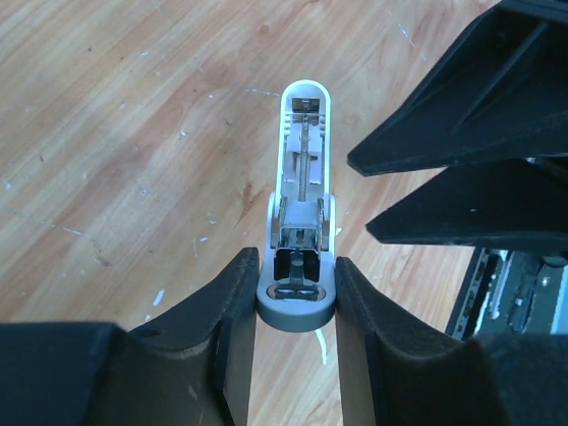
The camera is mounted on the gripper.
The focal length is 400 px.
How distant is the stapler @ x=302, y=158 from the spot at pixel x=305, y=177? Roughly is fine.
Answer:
~1 centimeter
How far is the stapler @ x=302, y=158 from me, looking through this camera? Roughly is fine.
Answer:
~17 centimeters
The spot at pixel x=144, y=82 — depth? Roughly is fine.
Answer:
~21 centimeters
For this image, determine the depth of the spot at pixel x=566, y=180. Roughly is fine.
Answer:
~17 centimeters
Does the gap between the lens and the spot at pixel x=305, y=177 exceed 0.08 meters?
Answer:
Yes
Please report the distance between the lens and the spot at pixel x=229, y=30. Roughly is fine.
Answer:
~24 centimeters
